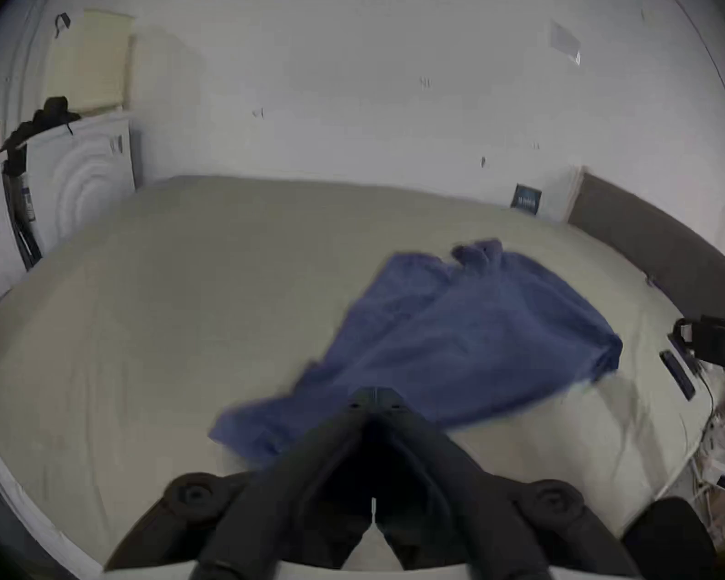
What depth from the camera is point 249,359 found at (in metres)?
0.26

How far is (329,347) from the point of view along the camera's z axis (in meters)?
0.28

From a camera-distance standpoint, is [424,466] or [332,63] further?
[332,63]

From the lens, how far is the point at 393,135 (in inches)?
36.33

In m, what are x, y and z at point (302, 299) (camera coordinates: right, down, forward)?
(-0.081, 0.013, 0.350)

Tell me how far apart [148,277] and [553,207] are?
1664 mm

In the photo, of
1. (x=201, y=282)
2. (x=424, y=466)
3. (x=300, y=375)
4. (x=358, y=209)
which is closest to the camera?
(x=424, y=466)

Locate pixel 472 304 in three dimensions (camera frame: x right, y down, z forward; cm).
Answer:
(15.6, 2.2, 34.8)

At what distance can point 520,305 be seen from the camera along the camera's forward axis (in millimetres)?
356

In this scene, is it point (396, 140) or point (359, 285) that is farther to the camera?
point (396, 140)

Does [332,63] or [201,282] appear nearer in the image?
[201,282]

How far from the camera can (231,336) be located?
27.9 centimetres

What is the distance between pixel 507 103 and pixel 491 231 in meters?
0.71

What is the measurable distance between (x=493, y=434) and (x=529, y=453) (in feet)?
0.16

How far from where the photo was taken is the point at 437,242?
22.21 inches

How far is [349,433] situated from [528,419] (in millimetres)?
257

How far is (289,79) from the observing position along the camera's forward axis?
76.1 cm

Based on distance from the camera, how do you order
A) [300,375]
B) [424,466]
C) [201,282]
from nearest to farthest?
[424,466] → [300,375] → [201,282]

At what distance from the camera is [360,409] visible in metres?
0.09

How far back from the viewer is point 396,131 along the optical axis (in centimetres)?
91.5

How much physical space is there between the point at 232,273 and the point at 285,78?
2.885ft

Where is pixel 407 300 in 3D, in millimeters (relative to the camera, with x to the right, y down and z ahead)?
(61, 15, 349)

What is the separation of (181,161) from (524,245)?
137.6cm
